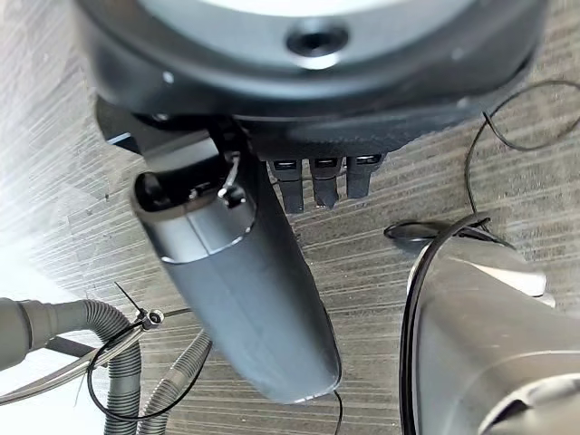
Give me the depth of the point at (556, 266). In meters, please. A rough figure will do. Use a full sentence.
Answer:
Seen from the camera, the point at (556, 266) lies at a depth of 0.51m.
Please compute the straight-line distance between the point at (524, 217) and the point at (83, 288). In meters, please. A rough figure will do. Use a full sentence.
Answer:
The straight-line distance between the point at (524, 217) and the point at (83, 288) is 1.51m.
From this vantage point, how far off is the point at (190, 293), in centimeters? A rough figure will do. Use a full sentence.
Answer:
The point at (190, 293) sits 7cm from the camera.
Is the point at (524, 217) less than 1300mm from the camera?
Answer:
Yes
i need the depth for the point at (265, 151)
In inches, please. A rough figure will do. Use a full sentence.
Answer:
The estimated depth of the point at (265, 151) from the camera is 3in.
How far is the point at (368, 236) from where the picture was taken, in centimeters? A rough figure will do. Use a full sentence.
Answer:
The distance between the lens and the point at (368, 236) is 66cm.
